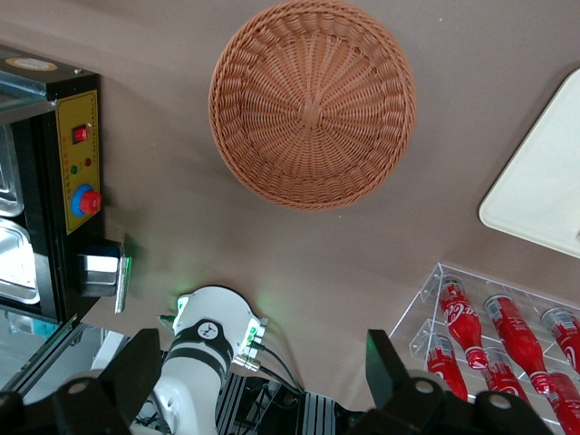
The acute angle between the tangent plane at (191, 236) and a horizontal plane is 0°.
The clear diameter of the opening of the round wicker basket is 27.4 cm.
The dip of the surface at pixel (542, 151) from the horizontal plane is 1°.
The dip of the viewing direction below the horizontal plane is 61°.
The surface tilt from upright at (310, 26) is 35°.
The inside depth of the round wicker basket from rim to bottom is 4.3 cm.
